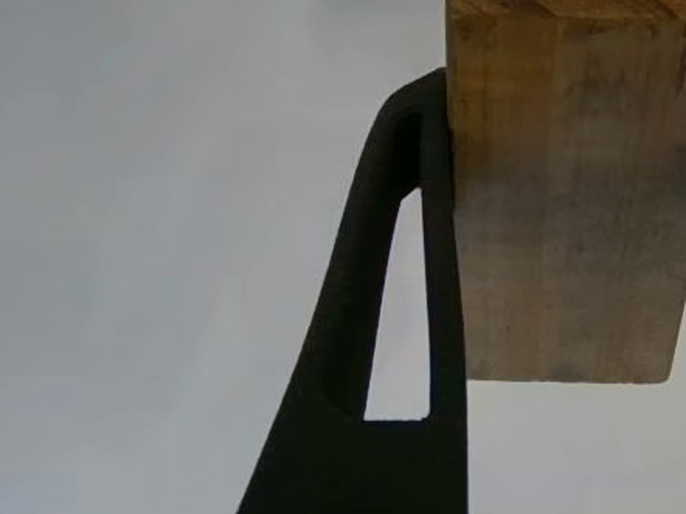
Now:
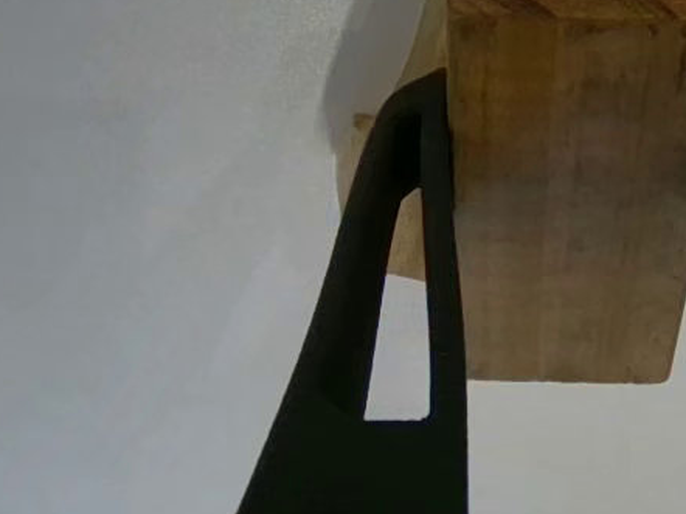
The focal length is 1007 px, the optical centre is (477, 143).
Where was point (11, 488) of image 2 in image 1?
[187, 506]
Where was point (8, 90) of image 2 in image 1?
[208, 122]
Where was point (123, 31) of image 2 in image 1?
[308, 63]
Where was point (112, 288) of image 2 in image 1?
[288, 304]
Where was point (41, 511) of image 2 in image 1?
out of view
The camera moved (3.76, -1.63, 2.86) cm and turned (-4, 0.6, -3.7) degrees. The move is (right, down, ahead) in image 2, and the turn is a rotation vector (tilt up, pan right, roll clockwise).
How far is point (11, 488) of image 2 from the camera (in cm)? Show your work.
In image 1: (187, 506)
Lens distortion: small
With the camera's turn undone = (187, 506) rotated by (4, -0.6, 3.7) degrees = (162, 410)
Disparity in x = 162 - 11 = 151 px
Pixels from centre = 162 - 477 = -315 px
Depth = (focal length × move right - pixels from centre × move ahead) / disparity = (1007 × 3.76 - (-315) × 2.86) / 151 = (3786.32 - (-900.9)) / 151 = 4687.22 / 151 = 31.0 cm
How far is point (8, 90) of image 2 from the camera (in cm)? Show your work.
In image 1: (208, 122)
Lens distortion: small
With the camera's turn undone = (208, 122) rotated by (4, -0.6, 3.7) degrees = (200, 34)
Disparity in x = 200 - 8 = 192 px
Pixels from centre = 200 - 477 = -277 px
Depth = (focal length × move right - pixels from centre × move ahead) / disparity = (1007 × 3.76 - (-277) × 2.86) / 192 = (3786.32 - (-792.22)) / 192 = 4578.54 / 192 = 23.8 cm
